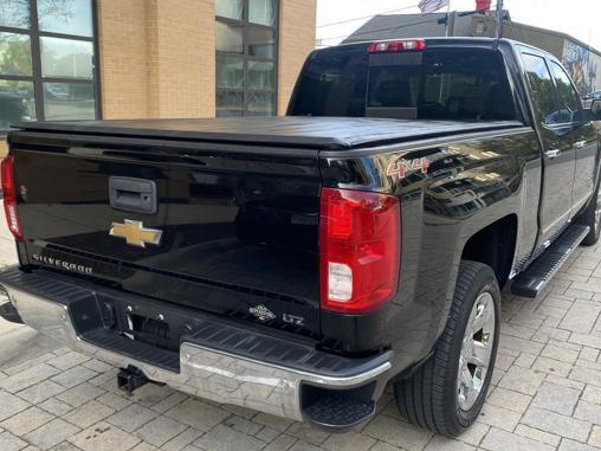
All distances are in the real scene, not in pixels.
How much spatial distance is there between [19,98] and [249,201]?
7.06 metres

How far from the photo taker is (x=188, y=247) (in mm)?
2491

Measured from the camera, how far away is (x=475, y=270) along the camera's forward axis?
296cm

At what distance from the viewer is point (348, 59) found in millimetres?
4767

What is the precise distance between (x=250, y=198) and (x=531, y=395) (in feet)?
7.37

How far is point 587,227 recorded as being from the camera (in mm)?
5960

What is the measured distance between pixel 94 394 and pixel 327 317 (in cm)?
194

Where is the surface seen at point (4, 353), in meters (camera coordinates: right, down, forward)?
(-1.93, 0.83, 3.93)

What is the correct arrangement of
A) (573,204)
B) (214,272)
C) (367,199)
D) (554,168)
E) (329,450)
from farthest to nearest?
1. (573,204)
2. (554,168)
3. (329,450)
4. (214,272)
5. (367,199)

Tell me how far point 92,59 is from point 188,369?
7.80 m

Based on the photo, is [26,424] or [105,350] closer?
[105,350]

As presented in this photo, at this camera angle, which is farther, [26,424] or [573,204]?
[573,204]

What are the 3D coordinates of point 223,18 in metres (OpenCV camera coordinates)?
(-1.41, -3.77, 10.97)

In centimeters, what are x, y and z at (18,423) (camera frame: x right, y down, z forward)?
(-150, 105, 319)

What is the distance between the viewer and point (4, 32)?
7.85 meters

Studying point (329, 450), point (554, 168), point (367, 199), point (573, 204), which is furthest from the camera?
point (573, 204)

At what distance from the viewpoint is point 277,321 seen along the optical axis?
233cm

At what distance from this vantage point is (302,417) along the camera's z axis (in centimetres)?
219

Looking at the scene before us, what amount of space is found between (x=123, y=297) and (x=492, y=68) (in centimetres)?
288

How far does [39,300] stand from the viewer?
2.85 meters

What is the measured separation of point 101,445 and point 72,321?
0.71 m

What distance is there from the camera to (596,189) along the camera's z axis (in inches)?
252

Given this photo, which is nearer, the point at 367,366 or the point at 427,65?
the point at 367,366
